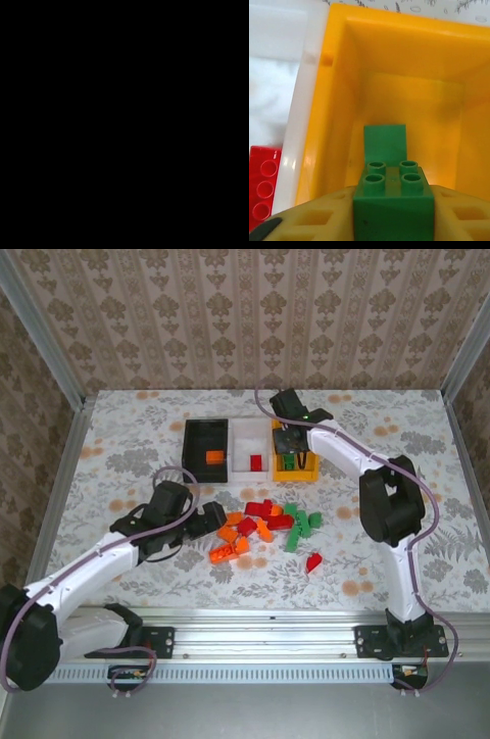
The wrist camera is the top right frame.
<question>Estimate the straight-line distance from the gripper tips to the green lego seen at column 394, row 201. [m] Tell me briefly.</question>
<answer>0.021 m, roughly.</answer>
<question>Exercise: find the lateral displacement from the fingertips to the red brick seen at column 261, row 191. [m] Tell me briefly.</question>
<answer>It's 0.100 m to the left.</answer>
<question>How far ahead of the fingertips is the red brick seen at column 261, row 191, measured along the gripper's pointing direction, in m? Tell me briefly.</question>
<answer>Roughly 0.043 m.</answer>
